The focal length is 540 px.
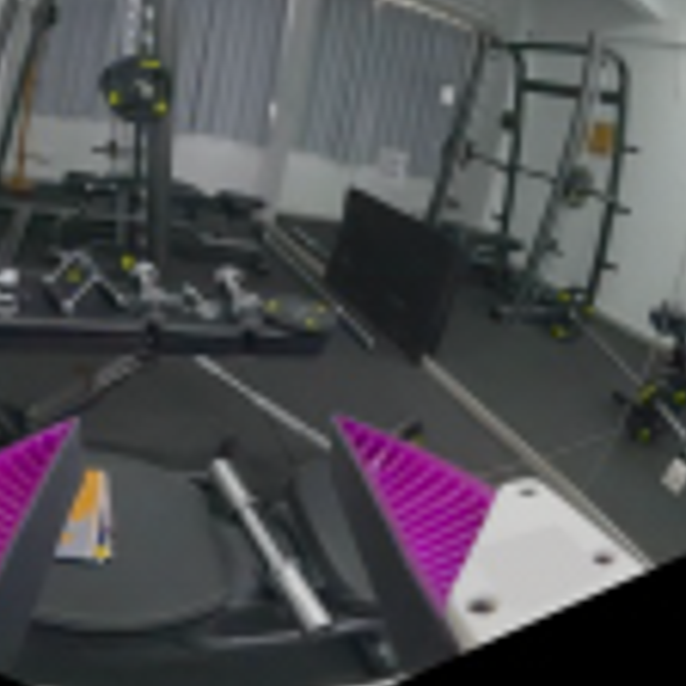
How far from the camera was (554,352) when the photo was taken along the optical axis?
378.8 centimetres

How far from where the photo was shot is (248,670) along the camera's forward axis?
1070mm

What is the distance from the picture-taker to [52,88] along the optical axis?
12.680 feet

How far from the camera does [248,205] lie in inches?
132.09

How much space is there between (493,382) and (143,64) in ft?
8.214

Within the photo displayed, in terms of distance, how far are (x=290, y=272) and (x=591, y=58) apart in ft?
9.846

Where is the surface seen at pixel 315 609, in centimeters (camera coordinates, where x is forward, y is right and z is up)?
(75.5, -1.6, -41.5)

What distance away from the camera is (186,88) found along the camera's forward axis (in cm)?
451.4

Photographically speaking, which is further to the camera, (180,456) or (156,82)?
(156,82)

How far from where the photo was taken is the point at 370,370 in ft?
9.184

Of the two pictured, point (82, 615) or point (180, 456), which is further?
point (180, 456)

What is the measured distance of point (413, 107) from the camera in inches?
224.30

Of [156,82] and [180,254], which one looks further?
[180,254]

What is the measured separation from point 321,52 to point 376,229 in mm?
2723

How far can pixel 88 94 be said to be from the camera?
4.052 metres

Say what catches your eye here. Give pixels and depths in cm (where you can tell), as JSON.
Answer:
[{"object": "short silver bar", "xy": [297, 597], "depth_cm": 76.9}, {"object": "black cable rack", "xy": [137, 64]}]

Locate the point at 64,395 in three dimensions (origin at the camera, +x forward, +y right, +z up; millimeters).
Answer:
(1338, -749, -171)

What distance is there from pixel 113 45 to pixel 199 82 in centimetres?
92.0
